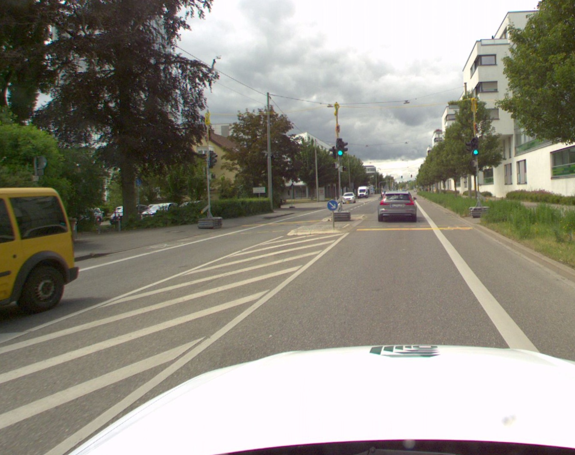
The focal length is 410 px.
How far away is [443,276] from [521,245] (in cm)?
350

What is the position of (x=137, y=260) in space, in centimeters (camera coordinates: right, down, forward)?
(-374, 79, 1259)

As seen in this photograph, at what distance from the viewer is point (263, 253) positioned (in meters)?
11.1

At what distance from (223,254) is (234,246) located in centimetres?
175

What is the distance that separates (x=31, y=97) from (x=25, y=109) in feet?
4.04

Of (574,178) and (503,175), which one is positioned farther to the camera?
(503,175)

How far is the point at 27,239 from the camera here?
22.6 feet

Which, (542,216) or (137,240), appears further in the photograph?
(137,240)

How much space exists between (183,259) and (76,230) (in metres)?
3.88

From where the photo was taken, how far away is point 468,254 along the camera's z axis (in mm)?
8952

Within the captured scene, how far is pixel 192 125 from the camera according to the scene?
107 feet

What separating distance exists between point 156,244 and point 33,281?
10.3 meters

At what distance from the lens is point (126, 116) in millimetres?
31449

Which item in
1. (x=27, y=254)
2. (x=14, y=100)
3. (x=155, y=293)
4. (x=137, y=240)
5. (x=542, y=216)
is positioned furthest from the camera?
(x=14, y=100)

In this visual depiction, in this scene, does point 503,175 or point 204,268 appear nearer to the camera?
point 204,268

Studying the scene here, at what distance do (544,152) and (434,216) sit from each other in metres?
15.2

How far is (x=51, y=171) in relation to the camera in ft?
53.5

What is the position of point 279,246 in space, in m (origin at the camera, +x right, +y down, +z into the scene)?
(-0.11, 0.51, 12.33)

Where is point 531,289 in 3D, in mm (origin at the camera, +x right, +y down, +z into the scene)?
(3577, 949, 5552)

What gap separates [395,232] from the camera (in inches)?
561

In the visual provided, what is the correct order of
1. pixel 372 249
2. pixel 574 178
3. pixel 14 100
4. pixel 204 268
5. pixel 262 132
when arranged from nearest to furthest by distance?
pixel 204 268 < pixel 372 249 < pixel 574 178 < pixel 14 100 < pixel 262 132

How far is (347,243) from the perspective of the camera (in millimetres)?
12039

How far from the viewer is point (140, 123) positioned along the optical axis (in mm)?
30184
